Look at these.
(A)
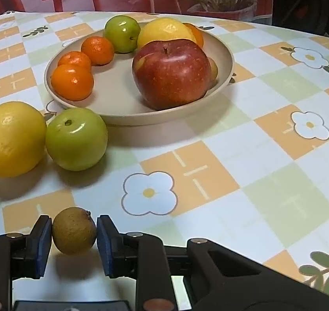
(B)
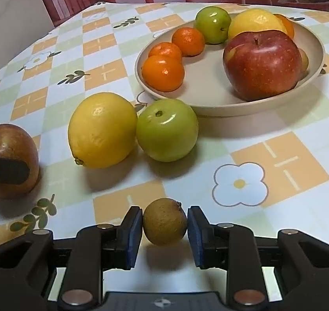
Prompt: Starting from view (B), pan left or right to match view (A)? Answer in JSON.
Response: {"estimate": "right"}

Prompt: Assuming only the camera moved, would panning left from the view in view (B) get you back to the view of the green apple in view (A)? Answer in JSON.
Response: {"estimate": "no"}

